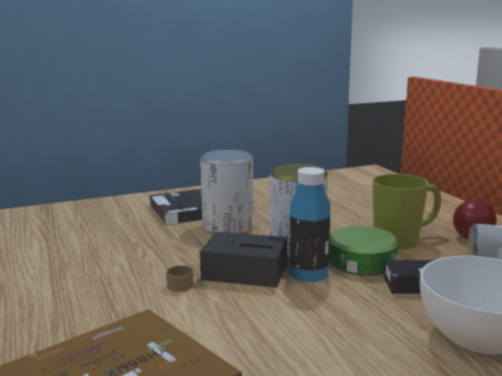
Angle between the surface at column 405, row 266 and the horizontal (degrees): 0
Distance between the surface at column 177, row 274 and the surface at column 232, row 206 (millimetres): 156
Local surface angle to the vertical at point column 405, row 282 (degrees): 0
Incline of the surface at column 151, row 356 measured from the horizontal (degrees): 0
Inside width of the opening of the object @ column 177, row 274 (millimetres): 29
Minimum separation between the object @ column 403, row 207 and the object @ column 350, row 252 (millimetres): 17
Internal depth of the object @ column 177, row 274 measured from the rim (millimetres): 14
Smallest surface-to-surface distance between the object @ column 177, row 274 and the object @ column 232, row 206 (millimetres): 142
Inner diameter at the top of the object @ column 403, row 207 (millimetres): 69
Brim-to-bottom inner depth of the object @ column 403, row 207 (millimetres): 80
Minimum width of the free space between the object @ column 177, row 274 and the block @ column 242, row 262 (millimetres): 11
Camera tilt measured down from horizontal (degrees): 17
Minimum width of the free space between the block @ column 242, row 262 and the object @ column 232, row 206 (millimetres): 73
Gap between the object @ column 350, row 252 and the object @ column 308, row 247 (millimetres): 10
